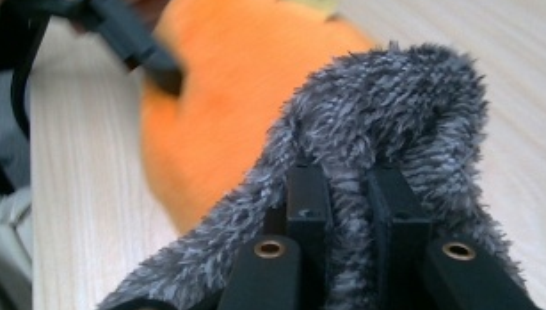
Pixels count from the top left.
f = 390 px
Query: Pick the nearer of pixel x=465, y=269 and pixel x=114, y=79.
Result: pixel x=465, y=269
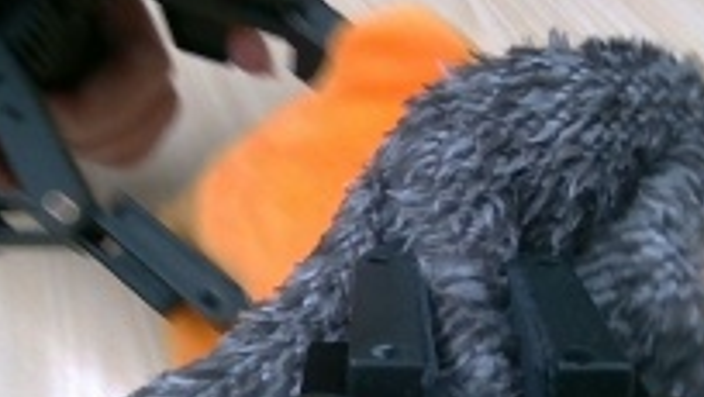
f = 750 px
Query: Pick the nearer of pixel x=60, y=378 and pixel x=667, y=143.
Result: pixel x=667, y=143
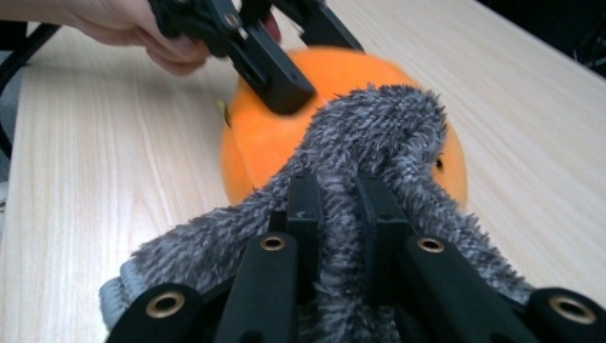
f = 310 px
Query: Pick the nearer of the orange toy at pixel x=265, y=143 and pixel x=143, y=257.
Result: pixel x=143, y=257
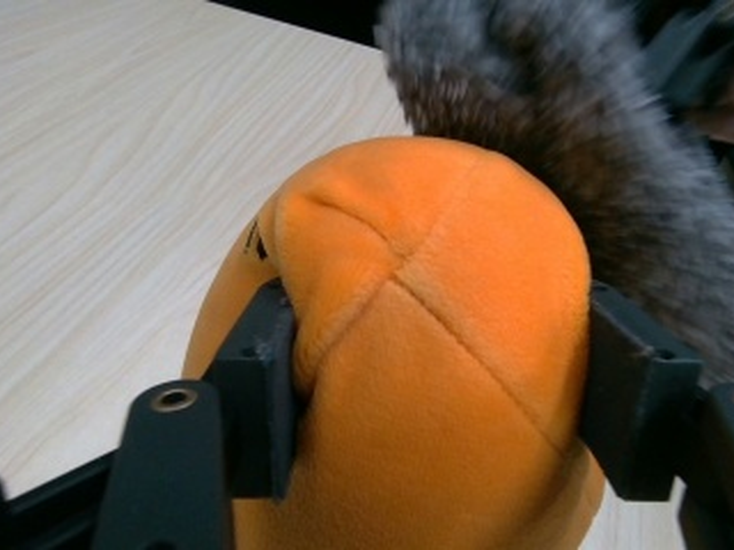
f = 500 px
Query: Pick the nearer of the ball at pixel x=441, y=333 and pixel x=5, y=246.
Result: the ball at pixel x=441, y=333
